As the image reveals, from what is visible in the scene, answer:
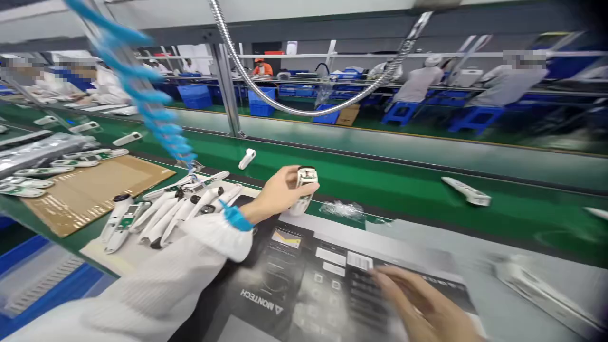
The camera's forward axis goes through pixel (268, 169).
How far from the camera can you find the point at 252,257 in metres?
0.32

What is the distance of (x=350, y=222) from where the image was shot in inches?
14.89

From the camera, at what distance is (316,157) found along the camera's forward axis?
2.120 feet

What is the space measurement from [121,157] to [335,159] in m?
0.92

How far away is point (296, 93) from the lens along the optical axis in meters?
4.62

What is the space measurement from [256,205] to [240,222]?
0.130ft

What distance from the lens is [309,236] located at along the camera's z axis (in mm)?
347

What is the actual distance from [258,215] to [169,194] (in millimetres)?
331

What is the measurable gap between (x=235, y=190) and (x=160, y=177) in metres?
0.30

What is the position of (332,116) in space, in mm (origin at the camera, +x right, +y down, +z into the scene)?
(1144, -1272, 2667)

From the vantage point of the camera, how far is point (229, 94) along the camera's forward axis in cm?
63.3

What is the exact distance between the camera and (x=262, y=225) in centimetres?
37.3

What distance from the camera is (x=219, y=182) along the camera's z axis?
1.603 ft

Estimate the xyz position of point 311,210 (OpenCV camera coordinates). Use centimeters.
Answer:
(11.6, 15.0, 41.2)

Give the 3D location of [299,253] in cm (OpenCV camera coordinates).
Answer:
(6.5, 24.0, 31.7)

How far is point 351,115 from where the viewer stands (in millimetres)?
2511

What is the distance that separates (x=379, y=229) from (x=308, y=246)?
0.610 ft
